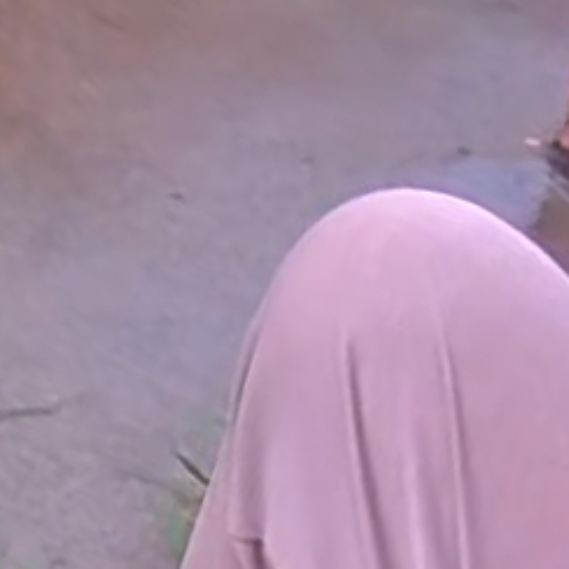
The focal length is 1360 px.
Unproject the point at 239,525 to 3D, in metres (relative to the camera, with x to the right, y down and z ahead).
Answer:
(-0.014, 0.074, 0.428)

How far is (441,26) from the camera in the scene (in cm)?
136.4

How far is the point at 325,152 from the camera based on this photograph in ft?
3.765

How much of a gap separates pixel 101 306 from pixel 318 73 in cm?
37.1

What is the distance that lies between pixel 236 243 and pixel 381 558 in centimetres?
67.0

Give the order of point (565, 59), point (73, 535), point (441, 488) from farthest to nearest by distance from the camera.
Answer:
point (565, 59) > point (73, 535) > point (441, 488)

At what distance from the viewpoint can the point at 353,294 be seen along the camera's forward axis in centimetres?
38.9

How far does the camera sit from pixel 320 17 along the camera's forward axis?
131.6cm

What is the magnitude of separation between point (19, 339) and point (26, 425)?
3.10 inches

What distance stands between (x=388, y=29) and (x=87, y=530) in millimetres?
693

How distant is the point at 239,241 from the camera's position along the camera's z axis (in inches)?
40.95

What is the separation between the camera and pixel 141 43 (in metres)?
1.217

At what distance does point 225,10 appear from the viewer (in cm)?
126.8

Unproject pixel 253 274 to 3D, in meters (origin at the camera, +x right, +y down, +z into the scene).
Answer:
(-0.024, -0.008, 1.017)

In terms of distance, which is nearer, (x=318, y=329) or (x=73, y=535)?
(x=318, y=329)

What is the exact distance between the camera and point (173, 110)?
1.138 meters

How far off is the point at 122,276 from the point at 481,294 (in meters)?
0.633

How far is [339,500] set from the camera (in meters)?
0.389

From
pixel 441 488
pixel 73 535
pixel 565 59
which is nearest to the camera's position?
pixel 441 488

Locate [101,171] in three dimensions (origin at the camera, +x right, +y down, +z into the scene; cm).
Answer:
(-14.5, -9.0, 107.4)

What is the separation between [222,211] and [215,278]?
73 millimetres

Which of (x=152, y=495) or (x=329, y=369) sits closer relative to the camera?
(x=329, y=369)
